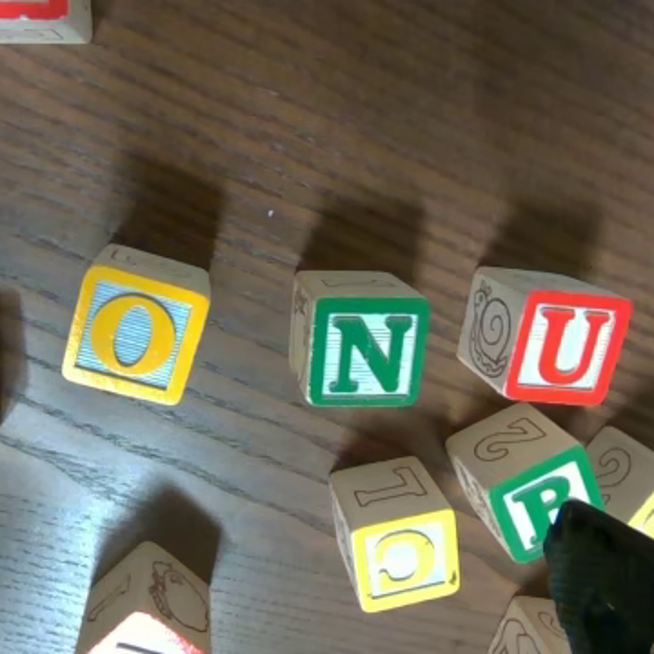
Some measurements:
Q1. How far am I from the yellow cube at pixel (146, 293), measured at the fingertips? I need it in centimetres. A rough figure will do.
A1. 6

